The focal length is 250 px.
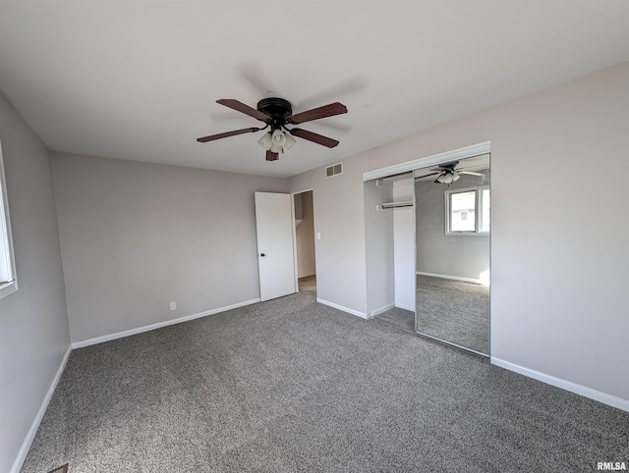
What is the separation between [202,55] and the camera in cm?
146

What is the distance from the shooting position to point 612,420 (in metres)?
1.68

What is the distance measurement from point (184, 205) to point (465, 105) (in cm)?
379

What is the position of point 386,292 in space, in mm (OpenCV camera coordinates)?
(1143, 894, 3881)

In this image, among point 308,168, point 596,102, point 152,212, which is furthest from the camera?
point 308,168

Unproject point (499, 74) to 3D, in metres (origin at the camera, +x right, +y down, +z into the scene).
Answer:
(1.33, -1.17, 1.76)

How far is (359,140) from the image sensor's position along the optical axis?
3.02 metres

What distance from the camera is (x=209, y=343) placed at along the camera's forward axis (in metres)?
3.03

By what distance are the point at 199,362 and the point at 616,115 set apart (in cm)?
410

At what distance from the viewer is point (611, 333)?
5.91 ft

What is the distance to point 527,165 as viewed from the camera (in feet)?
6.88

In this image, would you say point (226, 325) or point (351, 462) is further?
point (226, 325)

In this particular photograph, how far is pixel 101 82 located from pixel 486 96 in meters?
2.94

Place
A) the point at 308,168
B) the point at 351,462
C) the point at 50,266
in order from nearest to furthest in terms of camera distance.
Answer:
1. the point at 351,462
2. the point at 50,266
3. the point at 308,168

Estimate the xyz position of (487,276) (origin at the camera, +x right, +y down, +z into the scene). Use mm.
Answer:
(1773, 407, 2508)

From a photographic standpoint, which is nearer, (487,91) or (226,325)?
(487,91)

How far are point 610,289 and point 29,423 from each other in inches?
166

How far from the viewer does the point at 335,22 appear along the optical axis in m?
1.27

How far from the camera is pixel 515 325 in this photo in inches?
88.0

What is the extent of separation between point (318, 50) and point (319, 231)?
2988 mm

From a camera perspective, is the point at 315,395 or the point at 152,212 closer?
the point at 315,395

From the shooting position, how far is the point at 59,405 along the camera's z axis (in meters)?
2.01

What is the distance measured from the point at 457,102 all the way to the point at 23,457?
4.05 m
